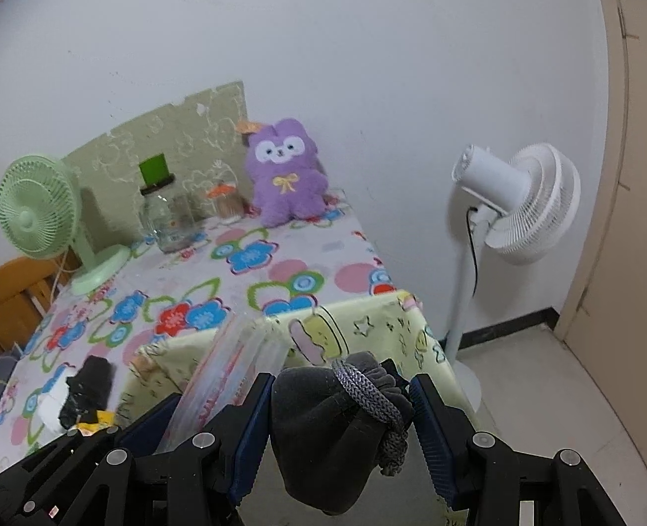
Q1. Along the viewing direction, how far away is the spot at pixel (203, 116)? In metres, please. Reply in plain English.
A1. The spot at pixel (203, 116) is at a depth of 0.553 m.

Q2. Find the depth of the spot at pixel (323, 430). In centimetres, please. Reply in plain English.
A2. The z-distance from the camera to the spot at pixel (323, 430) is 9.0 cm.

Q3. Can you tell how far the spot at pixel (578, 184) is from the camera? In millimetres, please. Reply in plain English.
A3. The z-distance from the camera to the spot at pixel (578, 184) is 422 mm.

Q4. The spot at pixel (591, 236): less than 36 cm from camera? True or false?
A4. False.

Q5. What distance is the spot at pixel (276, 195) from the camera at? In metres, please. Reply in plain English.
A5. Along the camera's viewing axis, the spot at pixel (276, 195) is 0.520 m out.

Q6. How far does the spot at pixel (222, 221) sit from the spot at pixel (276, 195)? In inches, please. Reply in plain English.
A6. The distance separating the spot at pixel (276, 195) and the spot at pixel (222, 221) is roughly 6.1 in.

